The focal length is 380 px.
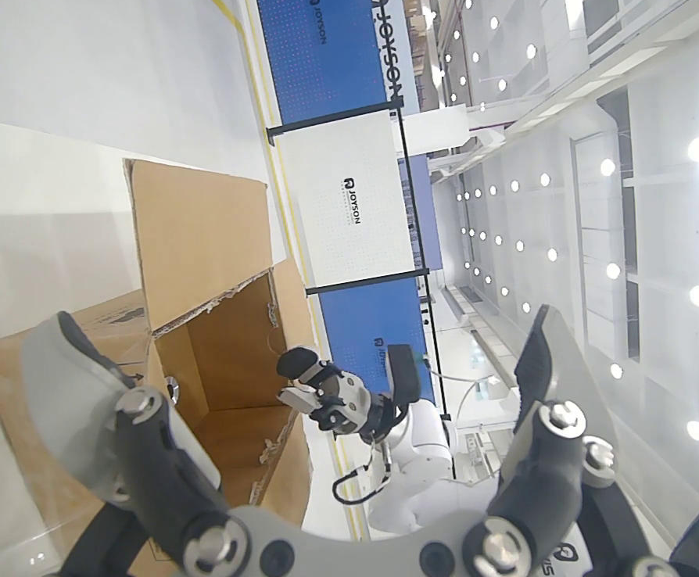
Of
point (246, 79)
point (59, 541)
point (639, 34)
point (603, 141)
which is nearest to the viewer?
point (59, 541)

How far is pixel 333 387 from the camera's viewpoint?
472 millimetres

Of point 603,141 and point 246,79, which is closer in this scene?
point 246,79

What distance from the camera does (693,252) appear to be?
147.93 inches

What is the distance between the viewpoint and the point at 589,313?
535.9 centimetres

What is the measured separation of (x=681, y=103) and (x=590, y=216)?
1.721 metres

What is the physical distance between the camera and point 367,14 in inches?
114.51

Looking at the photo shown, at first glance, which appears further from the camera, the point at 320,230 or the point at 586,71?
the point at 586,71

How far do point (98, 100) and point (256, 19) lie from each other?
226.2cm

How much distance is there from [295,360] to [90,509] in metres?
0.238

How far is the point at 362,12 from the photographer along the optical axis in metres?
2.908

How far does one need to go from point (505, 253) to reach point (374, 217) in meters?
5.028

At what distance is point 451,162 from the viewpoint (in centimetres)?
679.9

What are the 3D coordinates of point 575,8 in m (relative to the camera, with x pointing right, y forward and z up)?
(2.703, 4.249, 3.348)

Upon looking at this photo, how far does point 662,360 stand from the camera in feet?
13.901

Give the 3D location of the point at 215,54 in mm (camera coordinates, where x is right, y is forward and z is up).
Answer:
(-861, 2392, 1502)

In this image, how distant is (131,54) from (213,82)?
2.639ft

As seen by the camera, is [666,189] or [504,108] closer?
[666,189]

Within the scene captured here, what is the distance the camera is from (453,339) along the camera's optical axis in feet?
21.535

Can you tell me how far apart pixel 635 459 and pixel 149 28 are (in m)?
6.356

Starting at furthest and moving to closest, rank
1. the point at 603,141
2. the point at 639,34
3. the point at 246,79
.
the point at 603,141 > the point at 639,34 > the point at 246,79

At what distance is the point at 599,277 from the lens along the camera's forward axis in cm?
514.1

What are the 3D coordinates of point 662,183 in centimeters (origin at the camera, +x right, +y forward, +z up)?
(357.7, 405.1, 120.6)
